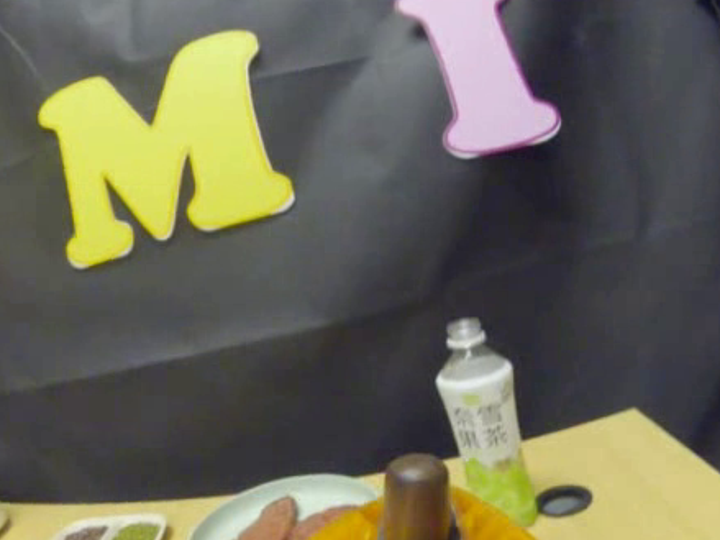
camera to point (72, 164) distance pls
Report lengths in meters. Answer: 0.665 m
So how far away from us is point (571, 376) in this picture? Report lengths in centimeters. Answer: 65.5 cm
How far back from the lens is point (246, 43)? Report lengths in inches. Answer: 26.1 in
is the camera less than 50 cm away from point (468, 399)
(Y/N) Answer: Y
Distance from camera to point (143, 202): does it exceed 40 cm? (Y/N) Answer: Y
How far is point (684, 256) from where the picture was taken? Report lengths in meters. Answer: 0.631 m
